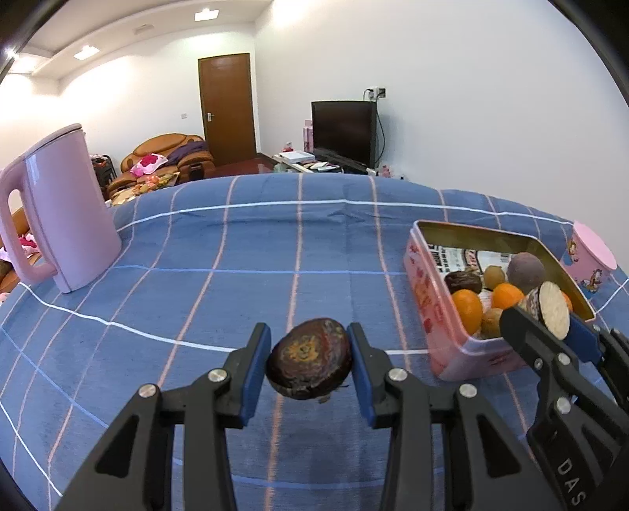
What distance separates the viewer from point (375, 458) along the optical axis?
103 mm

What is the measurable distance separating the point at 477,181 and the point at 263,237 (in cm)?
115.1

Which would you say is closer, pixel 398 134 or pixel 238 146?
pixel 398 134

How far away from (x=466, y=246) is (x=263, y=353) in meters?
0.257

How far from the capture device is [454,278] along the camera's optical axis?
0.186 metres

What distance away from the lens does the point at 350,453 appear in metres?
0.108

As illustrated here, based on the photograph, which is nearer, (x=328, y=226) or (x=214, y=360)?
(x=214, y=360)

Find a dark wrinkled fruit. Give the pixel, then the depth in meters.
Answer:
(309,359), 0.096 meters

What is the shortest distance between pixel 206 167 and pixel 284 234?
309.9 cm

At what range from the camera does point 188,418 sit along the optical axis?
54 millimetres

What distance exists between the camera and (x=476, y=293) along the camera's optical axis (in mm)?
174

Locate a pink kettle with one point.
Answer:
(67, 212)

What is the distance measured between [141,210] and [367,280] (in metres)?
0.343

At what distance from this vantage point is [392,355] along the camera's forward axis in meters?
0.161

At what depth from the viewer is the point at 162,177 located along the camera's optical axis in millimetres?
1743

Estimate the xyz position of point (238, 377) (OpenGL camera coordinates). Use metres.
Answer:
(-0.025, -0.039, -0.077)

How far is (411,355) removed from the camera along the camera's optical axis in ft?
0.525

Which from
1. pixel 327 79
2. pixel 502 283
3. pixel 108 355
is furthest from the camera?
pixel 327 79

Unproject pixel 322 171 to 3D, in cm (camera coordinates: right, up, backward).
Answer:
(10.5, 68.8, -160.5)

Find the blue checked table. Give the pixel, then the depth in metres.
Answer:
[256, 244], 0.266 metres
